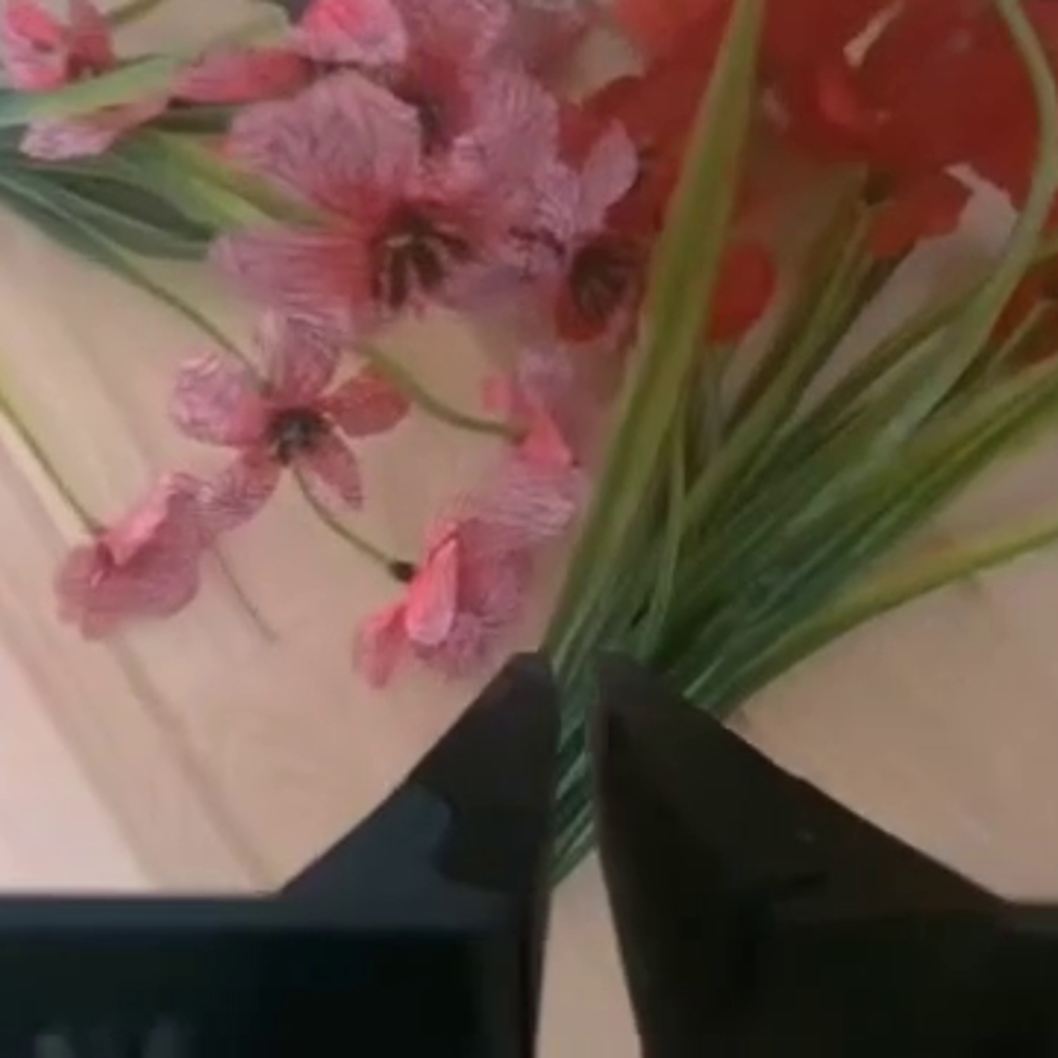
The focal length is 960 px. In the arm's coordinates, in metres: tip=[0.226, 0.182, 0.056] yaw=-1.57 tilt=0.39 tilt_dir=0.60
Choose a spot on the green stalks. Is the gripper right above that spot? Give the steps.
Green stalks: pixel (645, 630)
Spot straight below the gripper: (629, 618)
Gap right in the picture ≈ 0.003 m
Gap up in the picture ≈ 0.001 m
Picture right, in the arm's axes = (cos(yaw), sin(yaw)) = (cos(-1.57), sin(-1.57)) = (0.001, -1.000)
Picture up, in the arm's axes = (-sin(yaw), cos(yaw)) = (1.000, 0.001)
Move = gap right · picture right + gap up · picture up = 0.003 · (0.001, -1.000) + 0.001 · (1.000, 0.001) = (0.001, -0.003) m
New position = tip + move = (0.226, 0.182) + (0.001, -0.003) = (0.227, 0.179) m
Length of the move = √(0.001² + (-0.003)²) = 0.003 m
Lined up (within 0.02 m)? 0.003 < 0.02, so yes
